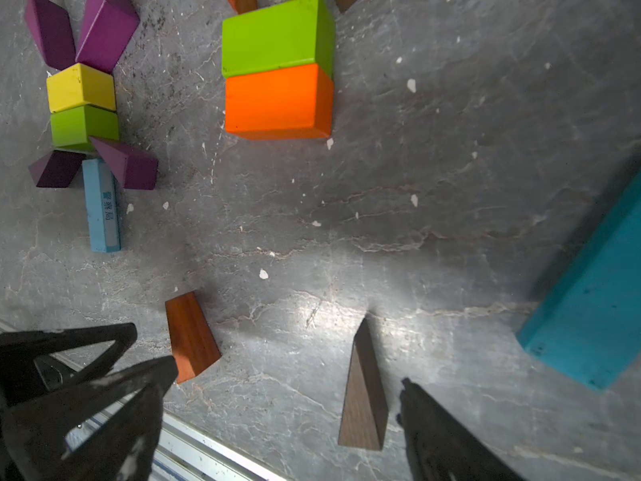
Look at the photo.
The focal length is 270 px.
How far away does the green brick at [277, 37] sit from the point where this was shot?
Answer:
~14.2 cm
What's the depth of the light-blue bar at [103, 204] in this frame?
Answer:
~23.9 cm
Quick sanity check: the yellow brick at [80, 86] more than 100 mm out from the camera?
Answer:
yes
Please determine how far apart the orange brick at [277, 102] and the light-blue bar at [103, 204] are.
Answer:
~21.4 cm
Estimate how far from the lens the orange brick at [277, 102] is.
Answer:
~14.7 cm
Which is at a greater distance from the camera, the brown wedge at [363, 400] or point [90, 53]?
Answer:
point [90, 53]
